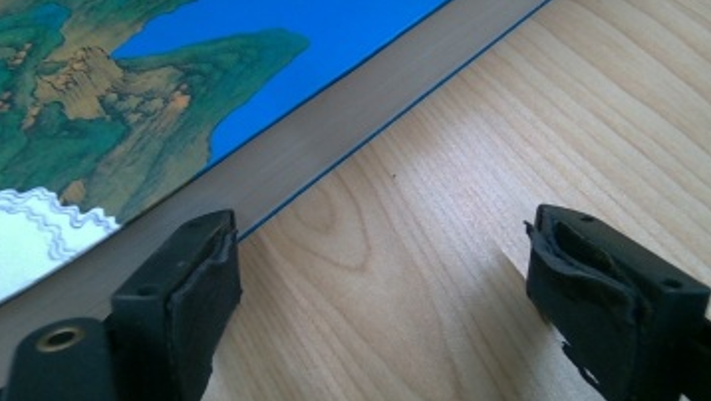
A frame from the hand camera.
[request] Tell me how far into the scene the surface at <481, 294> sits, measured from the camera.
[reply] 4.1 inches
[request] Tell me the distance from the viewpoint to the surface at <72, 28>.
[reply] 3.8 inches
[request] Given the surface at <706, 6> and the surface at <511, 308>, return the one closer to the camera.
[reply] the surface at <511, 308>
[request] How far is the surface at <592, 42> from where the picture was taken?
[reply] 5.6 inches
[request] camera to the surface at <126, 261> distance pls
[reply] 2.9 inches
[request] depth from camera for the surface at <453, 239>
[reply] 4.3 inches
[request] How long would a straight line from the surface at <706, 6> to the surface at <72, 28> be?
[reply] 7.6 inches
